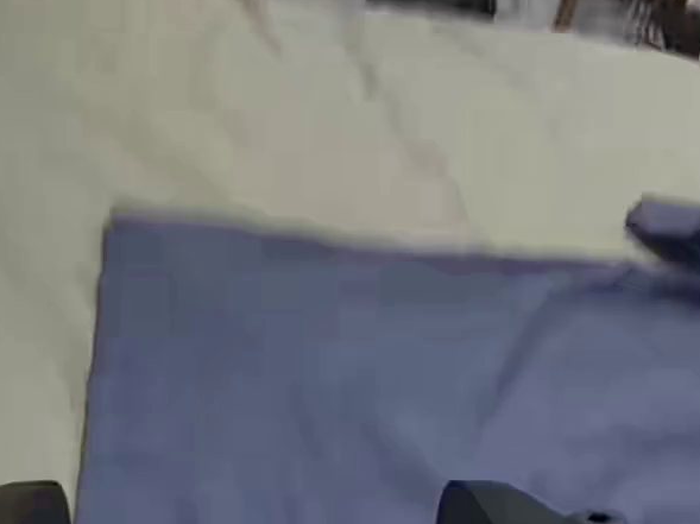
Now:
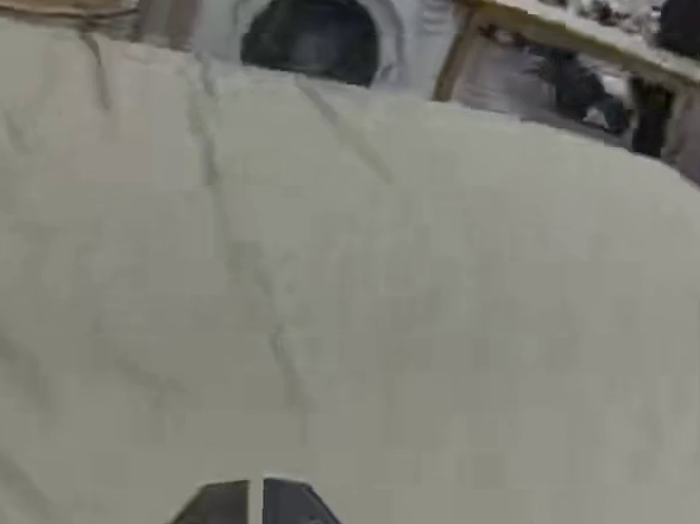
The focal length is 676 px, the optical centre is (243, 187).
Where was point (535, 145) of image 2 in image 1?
[655, 72]
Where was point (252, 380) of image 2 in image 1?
[445, 243]
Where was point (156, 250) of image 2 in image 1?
[345, 148]
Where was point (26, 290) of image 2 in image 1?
[245, 178]
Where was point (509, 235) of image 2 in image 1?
[641, 143]
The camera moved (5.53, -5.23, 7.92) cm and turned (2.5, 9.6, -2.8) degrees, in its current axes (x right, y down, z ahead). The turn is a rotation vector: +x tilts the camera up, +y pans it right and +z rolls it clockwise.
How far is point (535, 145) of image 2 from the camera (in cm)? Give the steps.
Same point in image 1: (655, 72)
Lens distortion: too large to triangulate
Depth by eye ≈ 106.0 cm
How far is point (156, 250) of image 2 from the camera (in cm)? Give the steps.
Same point in image 1: (345, 148)
Lens distortion: small
Without the rotation = (345, 148) rotated by (-2.5, -9.6, 2.8) degrees = (232, 180)
Parallax in x = 232 - 156 = 76 px
Pixels from centre = 232 - 243 = -11 px
Depth = (focal length * move right - pixels from centre * move ahead) / parallax = (676 * 5.53 - (-11) * 7.92) / 76 = (3738.28 - (-87.12)) / 76 = 3825.4 / 76 = 50.3 cm
